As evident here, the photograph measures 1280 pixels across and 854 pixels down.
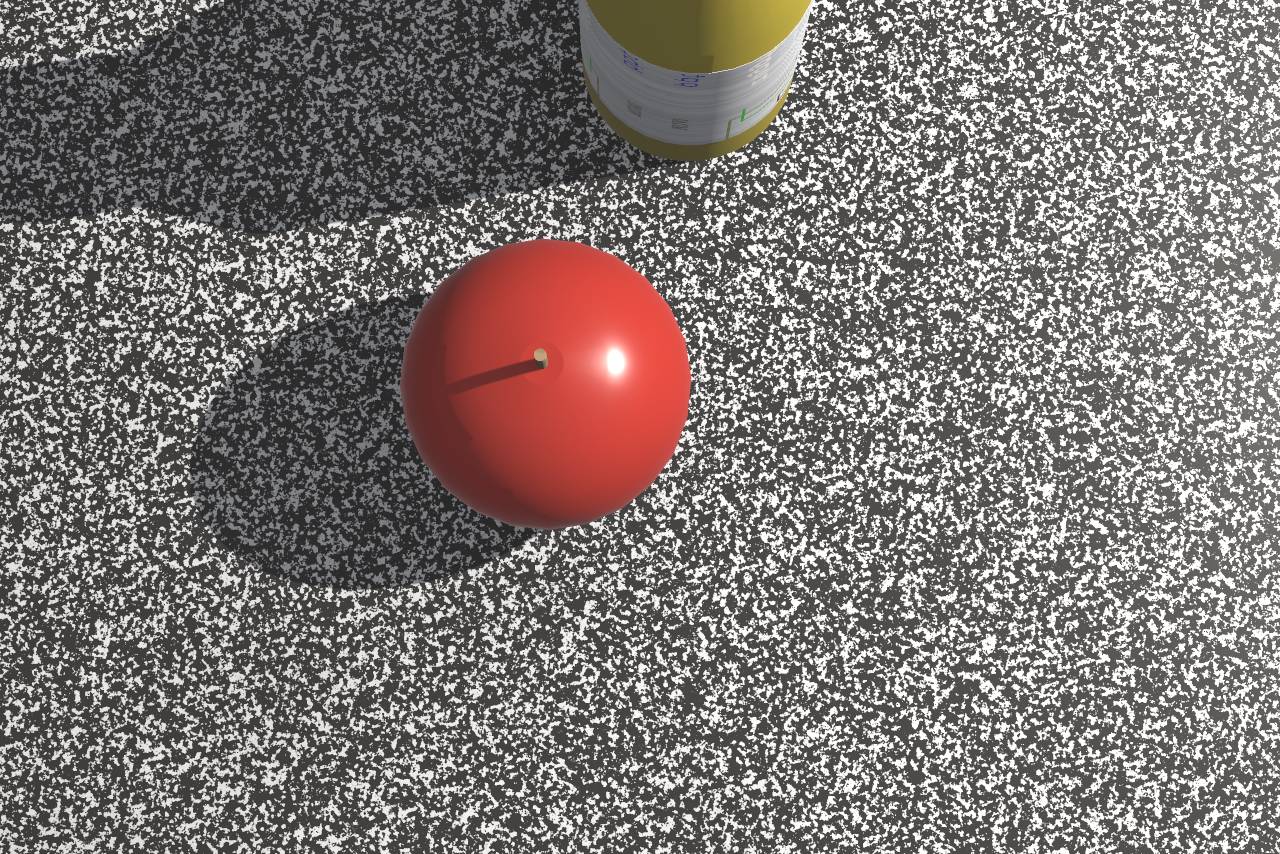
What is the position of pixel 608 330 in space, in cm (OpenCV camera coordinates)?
(-0.6, -2.0, 47.9)

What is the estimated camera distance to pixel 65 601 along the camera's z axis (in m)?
0.52

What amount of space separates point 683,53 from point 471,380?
7.8 centimetres

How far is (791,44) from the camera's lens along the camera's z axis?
0.48 metres

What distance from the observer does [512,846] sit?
20.40 inches

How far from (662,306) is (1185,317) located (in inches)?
4.95

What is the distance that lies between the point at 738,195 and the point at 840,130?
0.03m

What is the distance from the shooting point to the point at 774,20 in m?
0.45

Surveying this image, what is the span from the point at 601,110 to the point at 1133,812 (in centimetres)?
19.6

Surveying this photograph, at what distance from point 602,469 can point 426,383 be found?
0.04 meters

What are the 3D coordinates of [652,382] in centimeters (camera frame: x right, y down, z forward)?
(0.3, -0.9, 48.3)

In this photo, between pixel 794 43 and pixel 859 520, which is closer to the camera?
pixel 794 43

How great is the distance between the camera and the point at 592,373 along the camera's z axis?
0.48 meters

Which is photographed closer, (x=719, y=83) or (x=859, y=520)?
(x=719, y=83)

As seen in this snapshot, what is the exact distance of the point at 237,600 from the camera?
525 millimetres

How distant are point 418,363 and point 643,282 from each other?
1.97 inches

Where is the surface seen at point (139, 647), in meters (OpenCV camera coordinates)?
(-0.111, 0.049, 0.523)

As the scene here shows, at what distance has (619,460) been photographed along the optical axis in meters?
0.48

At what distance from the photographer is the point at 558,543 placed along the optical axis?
52.7cm

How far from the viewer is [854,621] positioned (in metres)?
0.53
